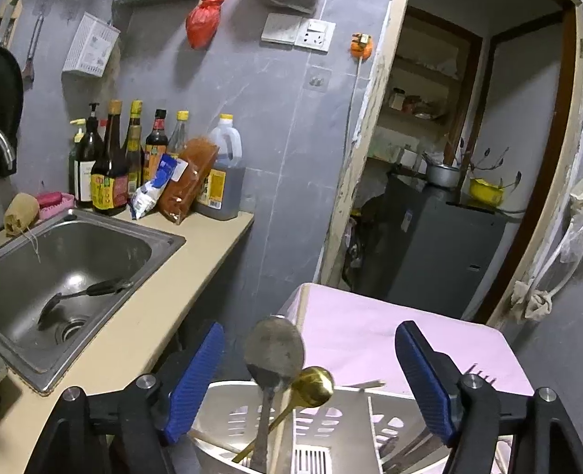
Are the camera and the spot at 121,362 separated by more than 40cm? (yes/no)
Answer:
No.
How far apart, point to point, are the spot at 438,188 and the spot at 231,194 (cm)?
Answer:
112.2cm.
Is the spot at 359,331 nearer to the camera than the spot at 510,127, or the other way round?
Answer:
The spot at 359,331.
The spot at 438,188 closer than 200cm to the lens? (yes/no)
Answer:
Yes.
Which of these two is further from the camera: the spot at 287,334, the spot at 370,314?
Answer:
The spot at 370,314.
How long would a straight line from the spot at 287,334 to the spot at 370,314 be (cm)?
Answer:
34.7cm.
